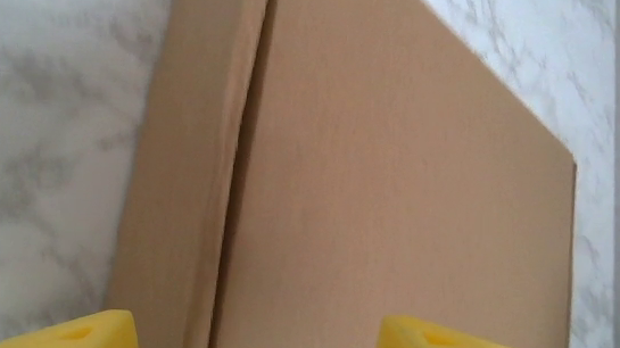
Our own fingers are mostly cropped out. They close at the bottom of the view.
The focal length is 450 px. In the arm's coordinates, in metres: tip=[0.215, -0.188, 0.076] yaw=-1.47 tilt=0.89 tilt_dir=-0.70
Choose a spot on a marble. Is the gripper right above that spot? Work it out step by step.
Marble: pixel (26, 27)
Going straight down, the gripper lands at: (219, 324)
Error right in the image ≈ -0.032 m
Error up in the image ≈ 0.080 m
Image right, in the arm's axes = (cos(yaw), sin(yaw)) = (cos(-1.47), sin(-1.47)) = (0.101, -0.995)
Image up, in the arm's axes = (-sin(yaw), cos(yaw)) = (0.995, 0.101)
Move = error right × image right + error up × image up = -0.032 × (0.101, -0.995) + 0.080 × (0.995, 0.101) = (0.076, 0.040) m
Target = tip + move = (0.215, -0.188) + (0.076, 0.040) = (0.291, -0.148) m
Distance to move = √(0.076² + 0.040²) = 0.086 m
Lined up (within 0.02 m)? 0.086 ≥ 0.02, so no
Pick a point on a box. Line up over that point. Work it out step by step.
Box: pixel (340, 173)
Going straight down, the gripper lands at: (219, 324)
Error right in the image ≈ 0.044 m
Error up in the image ≈ 0.040 m
Image right, in the arm's axes = (cos(yaw), sin(yaw)) = (cos(-1.47), sin(-1.47)) = (0.101, -0.995)
Image up, in the arm's axes = (-sin(yaw), cos(yaw)) = (0.995, 0.101)
Move = error right × image right + error up × image up = 0.044 × (0.101, -0.995) + 0.040 × (0.995, 0.101) = (0.044, -0.040) m
Target = tip + move = (0.215, -0.188) + (0.044, -0.040) = (0.259, -0.228) m
Distance to move = √(0.044² + (-0.040)²) = 0.059 m
Lined up already (within 0.02 m)? 0.059 ≥ 0.02, so no
